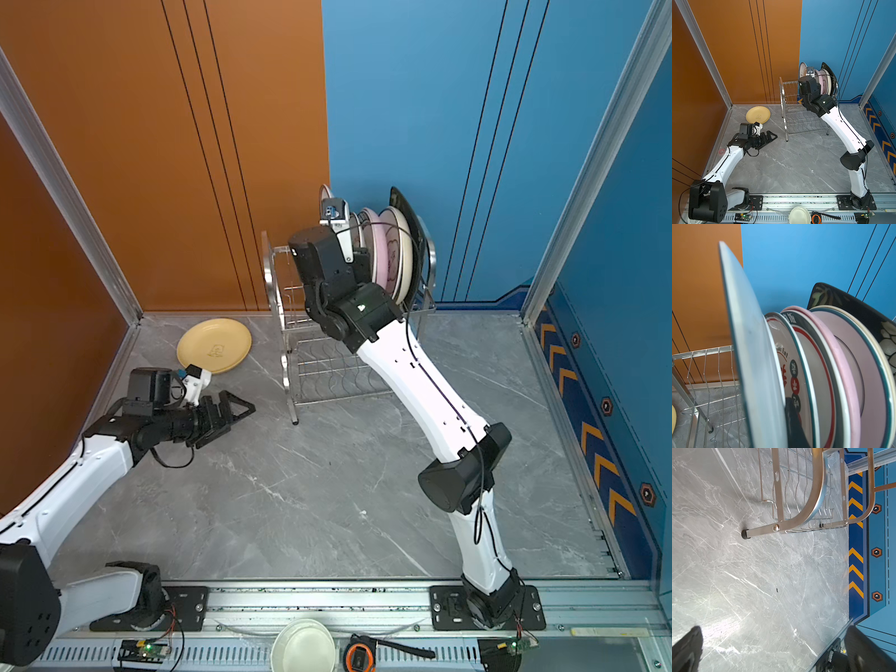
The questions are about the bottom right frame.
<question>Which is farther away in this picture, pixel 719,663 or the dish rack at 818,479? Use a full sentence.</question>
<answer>As for pixel 719,663 and the dish rack at 818,479, the farther away is pixel 719,663.</answer>
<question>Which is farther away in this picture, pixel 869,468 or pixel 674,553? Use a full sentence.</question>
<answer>As for pixel 869,468 and pixel 674,553, the farther away is pixel 869,468.</answer>
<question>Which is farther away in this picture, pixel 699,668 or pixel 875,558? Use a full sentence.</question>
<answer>As for pixel 699,668 and pixel 875,558, the farther away is pixel 875,558.</answer>
